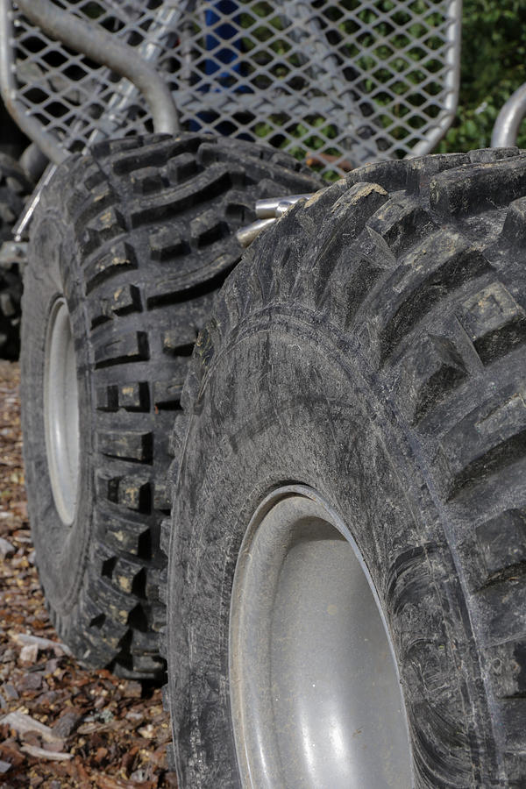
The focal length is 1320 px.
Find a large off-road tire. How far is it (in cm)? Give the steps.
Pixel: (122, 367)
Opposite edges: (74, 652), (161, 139)
Apparent span = sqrt((161 - 74)^2 + (652 - 139)^2) = 520 px
True span: about 49.7 cm
Depth = focal length * true span / apparent span = 1320 * 49.7 / 520 = 126.2 cm
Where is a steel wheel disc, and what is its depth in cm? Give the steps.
Pixel: (61, 411)
Opposite edges: (58, 299), (67, 525)
Apparent span = sqrt((67 - 58)^2 + (525 - 299)^2) = 226 px
True span: about 26.6 cm
Depth = focal length * true span / apparent span = 1320 * 26.6 / 226 = 155.4 cm
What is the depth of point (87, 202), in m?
1.31
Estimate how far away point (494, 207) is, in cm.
85.9
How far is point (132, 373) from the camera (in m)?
1.22
